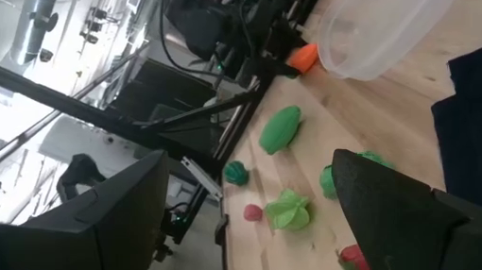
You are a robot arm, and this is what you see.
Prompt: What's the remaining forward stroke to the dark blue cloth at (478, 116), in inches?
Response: 4.3 in.

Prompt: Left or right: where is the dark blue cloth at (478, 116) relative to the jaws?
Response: Right.

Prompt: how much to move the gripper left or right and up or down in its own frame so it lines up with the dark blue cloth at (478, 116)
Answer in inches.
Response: Right: 6.9 in, down: 1.1 in.

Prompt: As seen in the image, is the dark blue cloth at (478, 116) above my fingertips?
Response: Yes.

